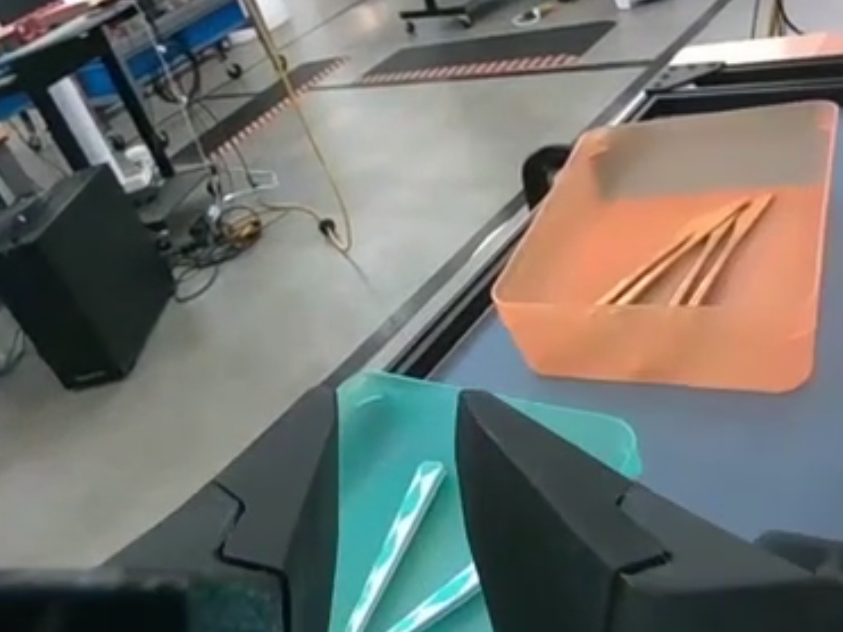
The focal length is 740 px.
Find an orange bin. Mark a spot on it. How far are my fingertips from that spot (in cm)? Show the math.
Where the fingertips would meet: at (399, 419), depth ~ 11.0 cm
Orange bin: at (655, 171), depth ~ 62.1 cm
Forward = object depth - fingertip depth = 62.1 - 11.0 = 51.1 cm
Right of the fingertips ~ 26.4 cm
Down from the fingertips ~ -12.0 cm
Total distance = sqrt(forward**2 + right**2 + down**2) = sqrt(51.1**2 + 26.4**2 + (-12.0)**2) = 58.8 cm
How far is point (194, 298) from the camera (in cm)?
277.4
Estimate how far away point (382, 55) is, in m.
4.555
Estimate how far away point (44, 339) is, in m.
2.422
